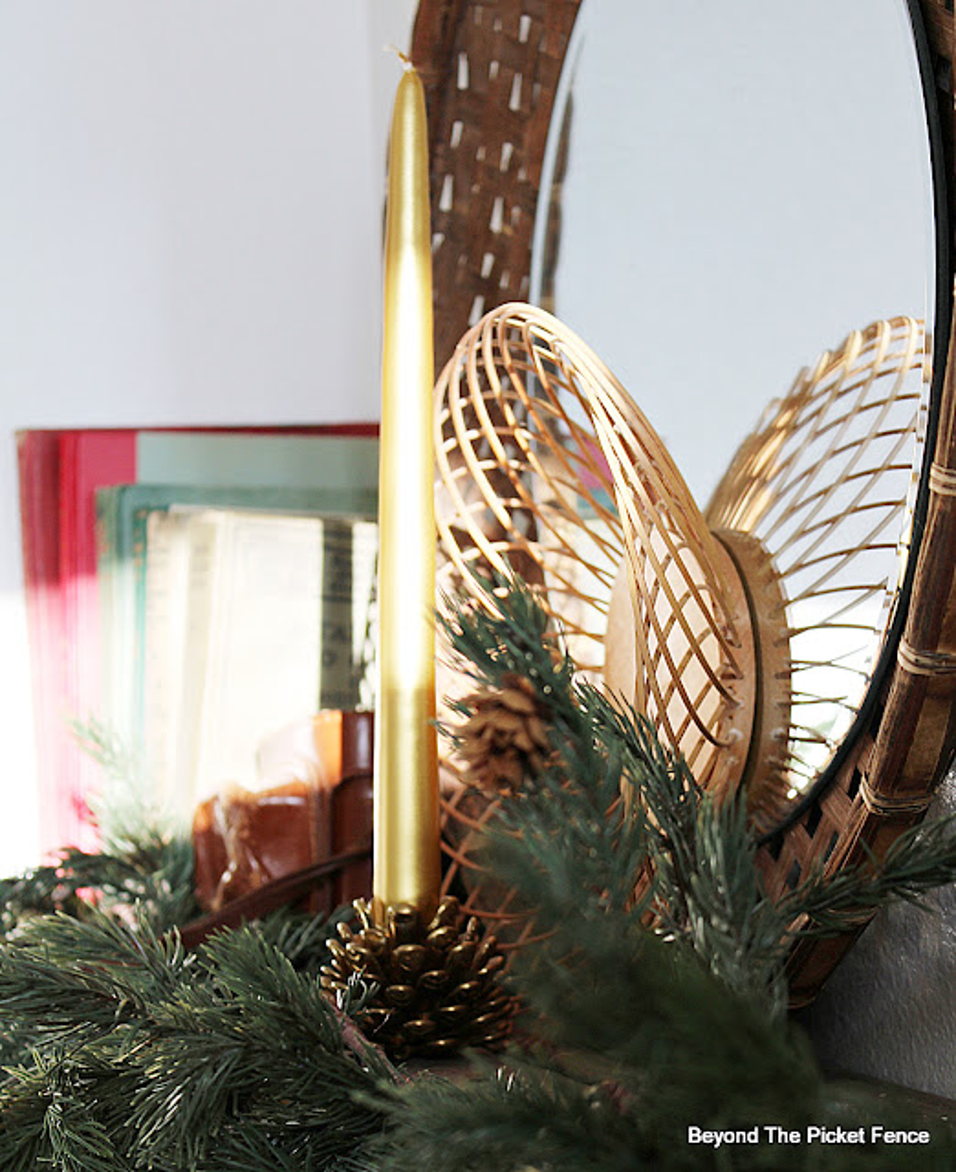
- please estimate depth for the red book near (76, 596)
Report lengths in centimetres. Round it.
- 74 centimetres
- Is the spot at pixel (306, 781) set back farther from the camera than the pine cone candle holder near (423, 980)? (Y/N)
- Y
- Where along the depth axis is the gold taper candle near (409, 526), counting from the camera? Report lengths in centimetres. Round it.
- 50 centimetres
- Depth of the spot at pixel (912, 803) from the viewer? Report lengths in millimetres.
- 425 millimetres
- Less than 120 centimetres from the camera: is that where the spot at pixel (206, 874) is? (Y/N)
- Y
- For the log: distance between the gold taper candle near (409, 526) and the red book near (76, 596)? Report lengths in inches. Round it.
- 11 inches
